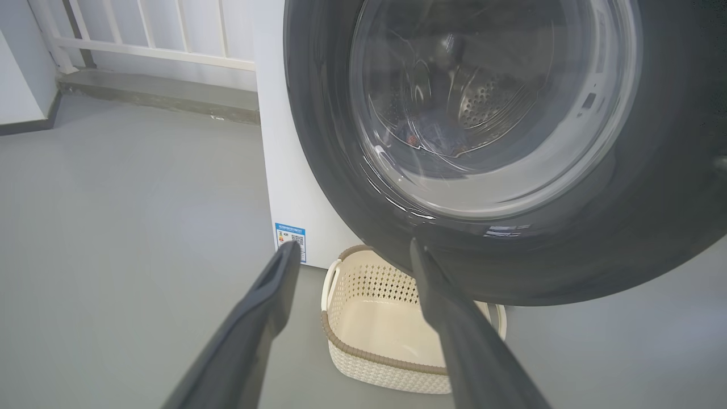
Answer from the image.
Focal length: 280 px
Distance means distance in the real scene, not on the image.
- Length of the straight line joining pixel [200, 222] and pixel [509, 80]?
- 75.8 cm.
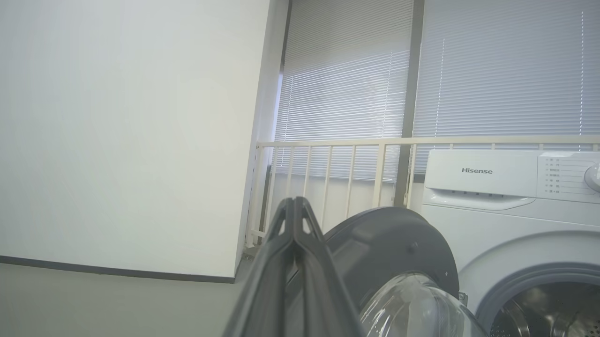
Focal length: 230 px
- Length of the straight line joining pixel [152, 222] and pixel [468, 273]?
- 144.5 cm.
